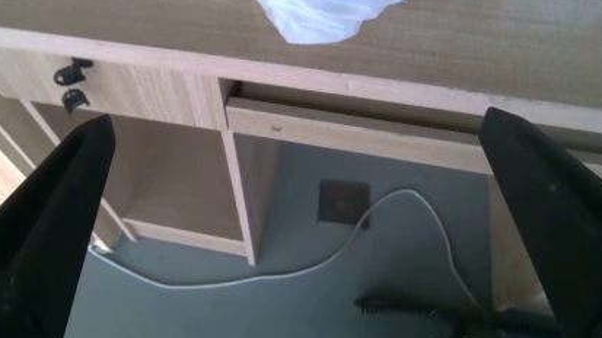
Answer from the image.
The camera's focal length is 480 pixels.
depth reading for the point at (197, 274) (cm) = 103.8
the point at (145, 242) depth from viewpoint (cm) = 106.4
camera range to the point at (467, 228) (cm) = 111.9
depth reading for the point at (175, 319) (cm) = 99.2
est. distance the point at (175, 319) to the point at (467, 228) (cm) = 67.8
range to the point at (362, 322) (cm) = 101.1
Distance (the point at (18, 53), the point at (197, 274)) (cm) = 67.5
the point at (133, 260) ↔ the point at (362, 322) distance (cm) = 51.8
